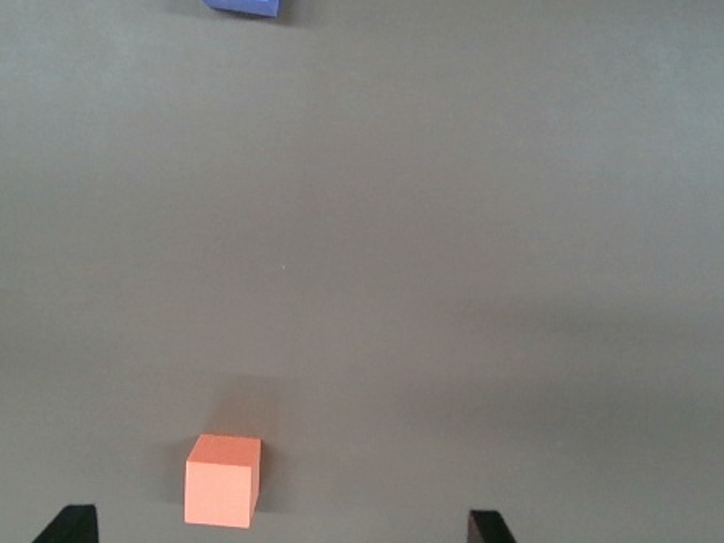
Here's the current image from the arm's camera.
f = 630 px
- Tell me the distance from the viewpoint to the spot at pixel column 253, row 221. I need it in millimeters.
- 568 millimetres
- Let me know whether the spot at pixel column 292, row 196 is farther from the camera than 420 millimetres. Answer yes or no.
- Yes
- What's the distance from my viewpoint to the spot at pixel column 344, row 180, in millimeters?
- 562 millimetres
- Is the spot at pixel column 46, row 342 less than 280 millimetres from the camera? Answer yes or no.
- No
